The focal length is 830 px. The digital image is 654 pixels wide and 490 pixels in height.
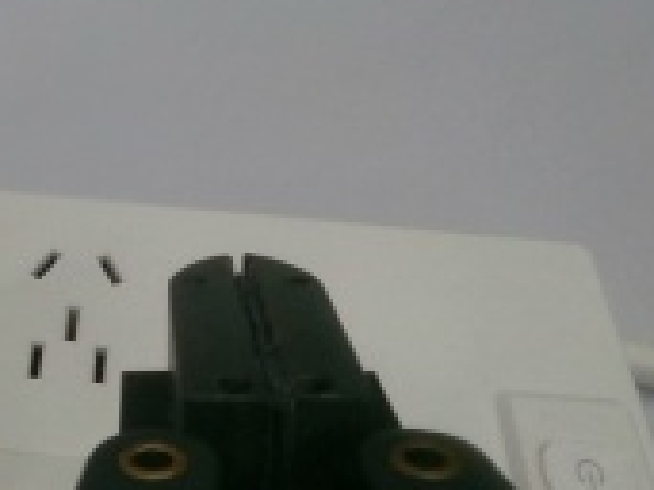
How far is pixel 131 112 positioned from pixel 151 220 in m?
0.065

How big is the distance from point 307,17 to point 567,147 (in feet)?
0.299

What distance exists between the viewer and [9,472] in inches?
5.50

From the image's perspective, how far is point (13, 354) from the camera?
0.505 feet

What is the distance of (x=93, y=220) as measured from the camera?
0.586 ft

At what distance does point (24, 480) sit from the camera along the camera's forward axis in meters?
0.140

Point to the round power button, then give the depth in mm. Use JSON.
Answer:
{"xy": [583, 465], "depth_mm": 174}

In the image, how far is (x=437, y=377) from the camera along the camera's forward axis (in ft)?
0.587

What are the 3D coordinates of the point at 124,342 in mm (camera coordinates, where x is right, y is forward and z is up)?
(-41, 163, -20)

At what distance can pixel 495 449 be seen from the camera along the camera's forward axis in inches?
6.80

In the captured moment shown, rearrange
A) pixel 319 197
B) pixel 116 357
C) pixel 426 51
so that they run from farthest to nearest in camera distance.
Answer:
pixel 426 51
pixel 319 197
pixel 116 357

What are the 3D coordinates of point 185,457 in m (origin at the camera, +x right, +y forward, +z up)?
(-0.012, 0.071, -0.019)

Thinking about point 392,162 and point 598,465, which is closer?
point 598,465

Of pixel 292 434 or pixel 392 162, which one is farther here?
pixel 392 162

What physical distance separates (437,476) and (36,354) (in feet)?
0.353

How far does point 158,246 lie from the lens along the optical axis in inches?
7.06

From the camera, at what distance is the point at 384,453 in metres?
0.076

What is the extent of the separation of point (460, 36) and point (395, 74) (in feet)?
0.114
